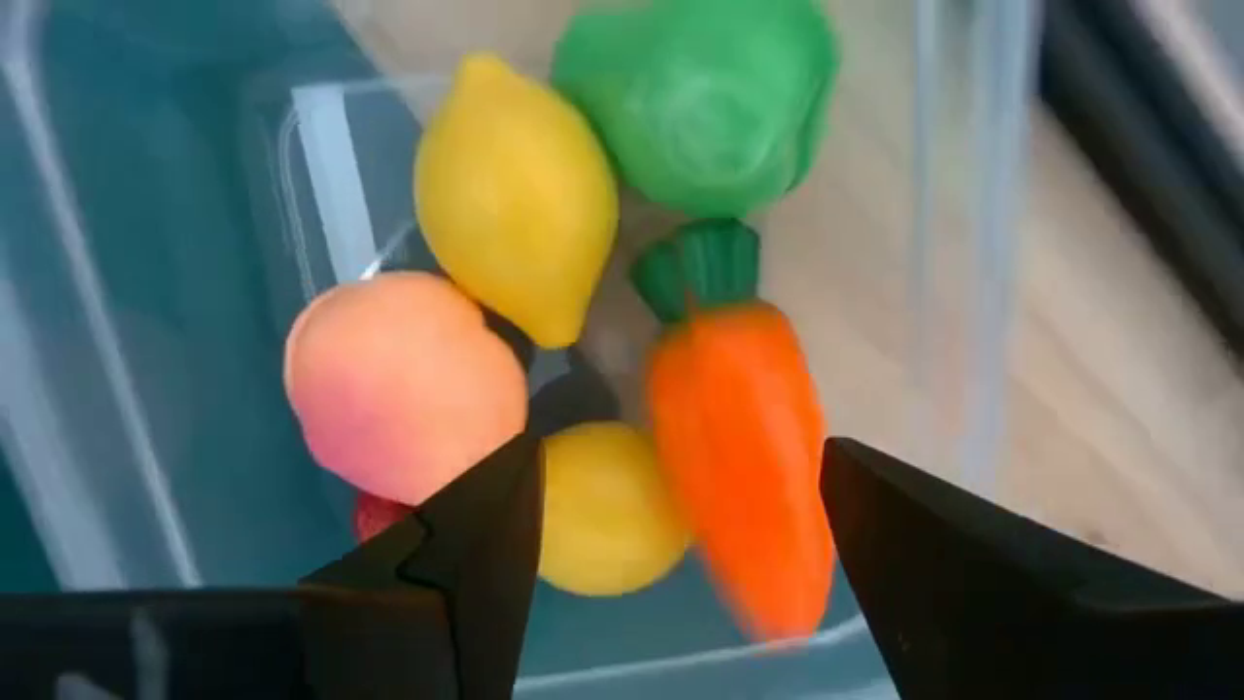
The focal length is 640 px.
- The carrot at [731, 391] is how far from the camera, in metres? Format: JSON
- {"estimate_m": 0.135}
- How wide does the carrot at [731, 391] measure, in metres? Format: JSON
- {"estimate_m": 0.037}
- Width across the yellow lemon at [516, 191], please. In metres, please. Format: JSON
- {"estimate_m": 0.043}
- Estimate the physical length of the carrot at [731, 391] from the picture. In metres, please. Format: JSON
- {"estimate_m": 0.099}
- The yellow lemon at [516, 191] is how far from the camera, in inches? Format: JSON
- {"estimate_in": 4.8}
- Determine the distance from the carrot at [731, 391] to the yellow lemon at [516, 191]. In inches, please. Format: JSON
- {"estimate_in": 2.4}
